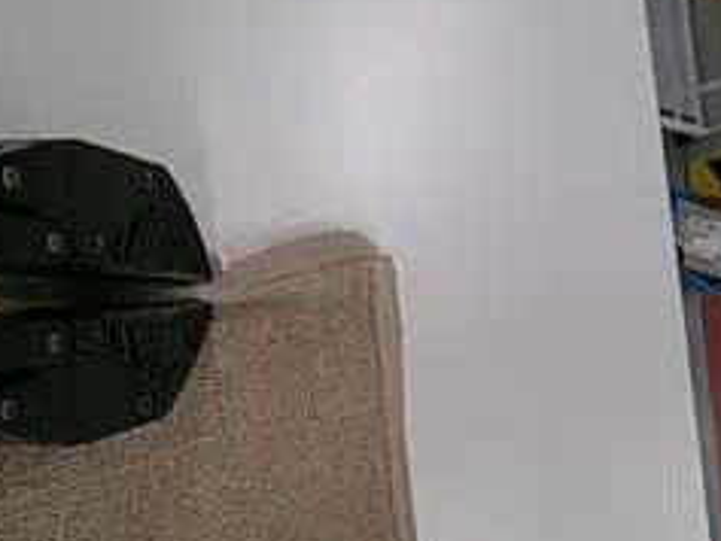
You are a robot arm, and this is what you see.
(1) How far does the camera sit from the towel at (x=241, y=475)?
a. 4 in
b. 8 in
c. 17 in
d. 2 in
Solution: b
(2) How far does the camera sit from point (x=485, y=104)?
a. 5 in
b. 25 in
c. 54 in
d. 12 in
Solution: d
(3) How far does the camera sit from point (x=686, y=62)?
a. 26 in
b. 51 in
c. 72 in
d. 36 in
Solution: c
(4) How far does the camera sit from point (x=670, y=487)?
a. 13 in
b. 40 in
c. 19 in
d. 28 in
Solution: a
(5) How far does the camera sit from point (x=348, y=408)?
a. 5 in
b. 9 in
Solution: b
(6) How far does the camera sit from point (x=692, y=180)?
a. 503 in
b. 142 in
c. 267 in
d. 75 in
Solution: d
